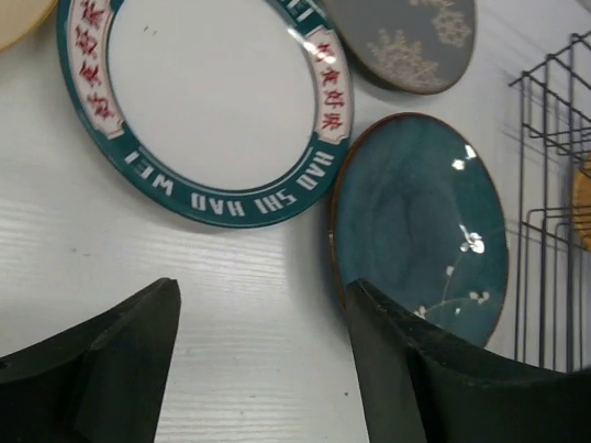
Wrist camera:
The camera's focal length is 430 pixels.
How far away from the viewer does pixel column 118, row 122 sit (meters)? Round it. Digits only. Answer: 0.24
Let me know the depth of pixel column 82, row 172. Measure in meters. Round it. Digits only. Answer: 0.23
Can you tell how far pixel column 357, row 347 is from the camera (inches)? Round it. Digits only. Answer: 5
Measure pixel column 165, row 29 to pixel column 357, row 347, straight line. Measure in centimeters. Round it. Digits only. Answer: 23
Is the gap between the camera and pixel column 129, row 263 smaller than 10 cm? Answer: no
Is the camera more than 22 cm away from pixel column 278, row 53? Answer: yes
